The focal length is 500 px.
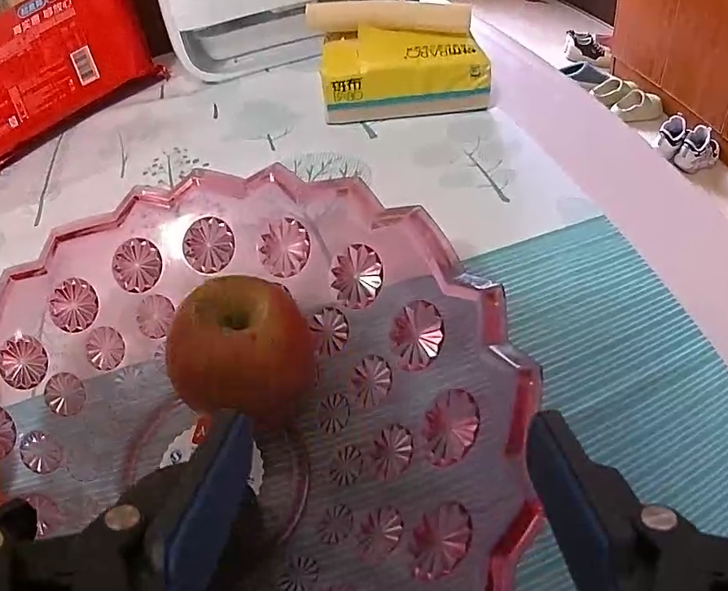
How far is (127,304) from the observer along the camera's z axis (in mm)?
250

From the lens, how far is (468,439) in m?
0.17

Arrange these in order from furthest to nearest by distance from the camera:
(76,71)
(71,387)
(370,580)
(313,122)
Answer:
1. (76,71)
2. (313,122)
3. (71,387)
4. (370,580)

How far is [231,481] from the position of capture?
0.09 meters

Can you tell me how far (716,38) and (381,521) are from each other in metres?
1.89

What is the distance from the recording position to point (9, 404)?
8.05 inches

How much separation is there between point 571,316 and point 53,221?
1.327ft

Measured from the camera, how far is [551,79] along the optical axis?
41.9cm

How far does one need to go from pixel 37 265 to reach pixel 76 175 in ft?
0.74

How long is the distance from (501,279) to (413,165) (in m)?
0.12

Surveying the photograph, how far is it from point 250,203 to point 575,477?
21.0 cm

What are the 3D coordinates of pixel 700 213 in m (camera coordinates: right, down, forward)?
(0.238, -0.057, 0.291)

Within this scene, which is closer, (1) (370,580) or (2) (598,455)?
(1) (370,580)

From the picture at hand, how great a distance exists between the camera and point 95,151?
42.9 centimetres

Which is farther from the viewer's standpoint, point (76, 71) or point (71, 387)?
point (76, 71)

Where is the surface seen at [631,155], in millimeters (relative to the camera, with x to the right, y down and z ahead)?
(208, -109, 337)

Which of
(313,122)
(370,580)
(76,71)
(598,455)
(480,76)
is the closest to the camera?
(370,580)

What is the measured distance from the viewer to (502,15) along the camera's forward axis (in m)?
2.47

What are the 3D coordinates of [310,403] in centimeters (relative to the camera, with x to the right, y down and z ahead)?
(-2.5, 5.1, 23.0)

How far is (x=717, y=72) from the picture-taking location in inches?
51.24

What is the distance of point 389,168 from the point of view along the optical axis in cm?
34.9

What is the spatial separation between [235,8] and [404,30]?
171mm

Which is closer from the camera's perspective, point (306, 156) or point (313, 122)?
point (306, 156)
